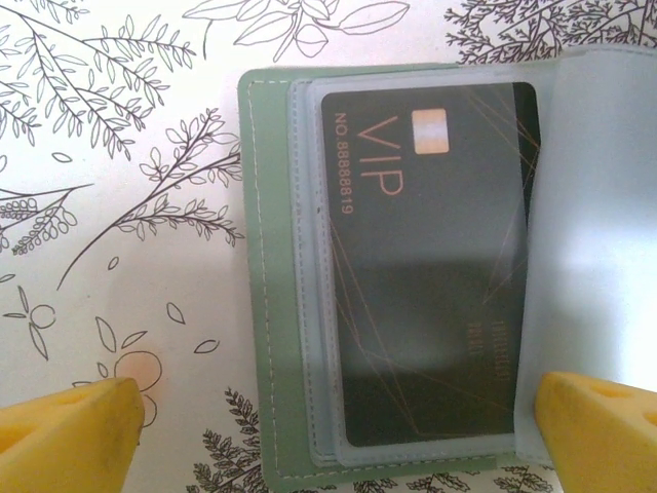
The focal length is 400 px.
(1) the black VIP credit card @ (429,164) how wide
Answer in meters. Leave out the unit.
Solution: 0.047
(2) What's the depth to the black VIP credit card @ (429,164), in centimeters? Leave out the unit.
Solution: 9.8
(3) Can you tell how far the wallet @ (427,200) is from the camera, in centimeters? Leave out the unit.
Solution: 9.7
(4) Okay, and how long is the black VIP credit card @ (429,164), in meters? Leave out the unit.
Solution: 0.085
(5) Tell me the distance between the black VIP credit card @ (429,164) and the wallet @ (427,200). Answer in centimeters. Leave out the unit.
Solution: 0.9
